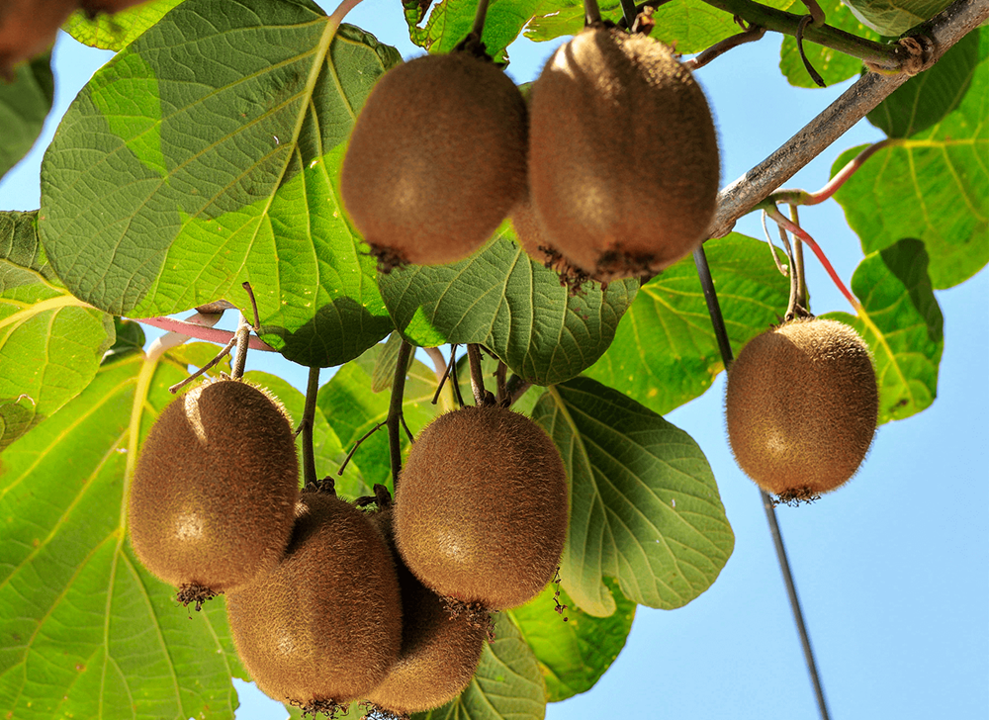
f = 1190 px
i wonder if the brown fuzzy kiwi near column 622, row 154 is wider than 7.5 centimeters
No.

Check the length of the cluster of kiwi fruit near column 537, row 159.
I make the cluster of kiwi fruit near column 537, row 159 about 9.4 centimeters.

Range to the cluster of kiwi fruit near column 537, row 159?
It's roughly 29.7 centimeters from the lens.

